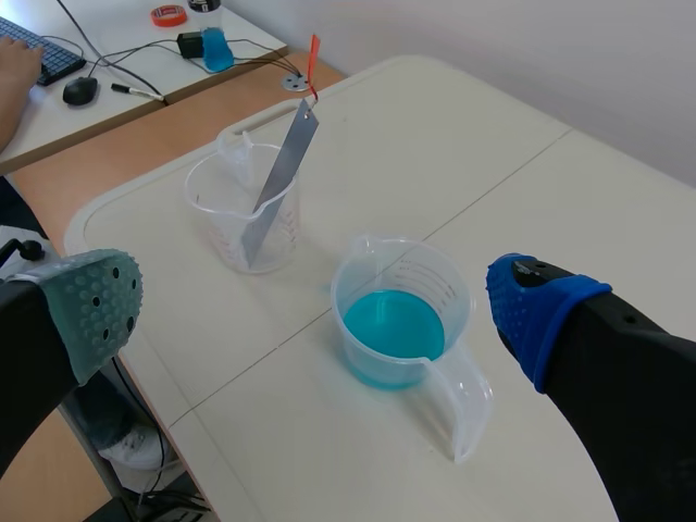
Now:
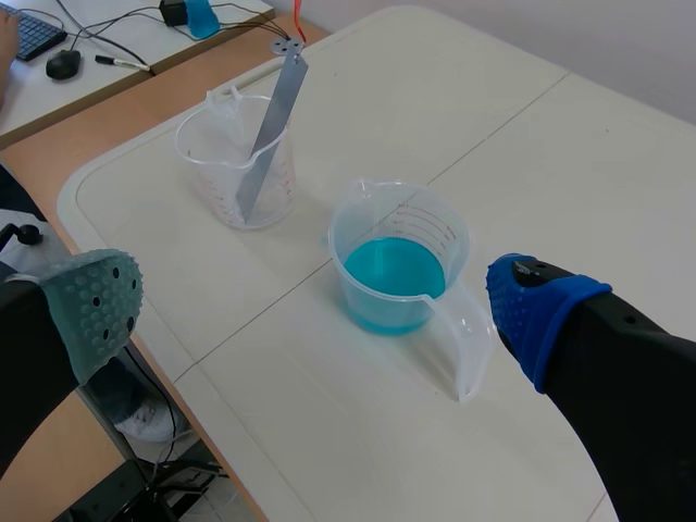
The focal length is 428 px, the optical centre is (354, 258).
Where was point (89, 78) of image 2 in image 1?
[104, 105]
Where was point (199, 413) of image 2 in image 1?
[192, 462]
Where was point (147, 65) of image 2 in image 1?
[161, 95]
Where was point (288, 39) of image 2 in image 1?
[300, 78]
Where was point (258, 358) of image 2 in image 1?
[254, 406]
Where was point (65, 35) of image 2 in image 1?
[84, 62]
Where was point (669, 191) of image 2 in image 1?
[668, 253]
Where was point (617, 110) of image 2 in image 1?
[618, 168]
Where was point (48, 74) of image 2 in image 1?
[64, 99]
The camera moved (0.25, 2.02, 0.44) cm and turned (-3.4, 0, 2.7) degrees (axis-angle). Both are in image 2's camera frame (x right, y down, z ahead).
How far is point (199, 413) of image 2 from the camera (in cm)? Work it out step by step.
Same point in image 1: (192, 462)
Lens distortion: small
Without the rotation = (192, 462) rotated by (3.4, 0, -2.7) degrees = (205, 439)
Disparity in y = 439 − 413 = 26 px
Pixels from centre = 439 − 258 = 181 px
Depth = (focal length × move down − pixels from centre × move ahead) / disparity = (428 × 2.02 − 181 × 0.44) / 26 = (864.56 − 79.64) / 26 = 784.92 / 26 = 30.2 cm
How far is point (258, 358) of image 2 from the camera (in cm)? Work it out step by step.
Same point in image 1: (254, 406)
Lens distortion: small
Without the rotation = (254, 406) rotated by (3.4, 0, -2.7) degrees = (262, 383)
Disparity in y = 383 − 358 = 25 px
Pixels from centre = 383 − 258 = 125 px
Depth = (focal length × move down − pixels from centre × move ahead) / disparity = (428 × 2.02 − 125 × 0.44) / 25 = (864.56 − 55) / 25 = 809.56 / 25 = 32.4 cm
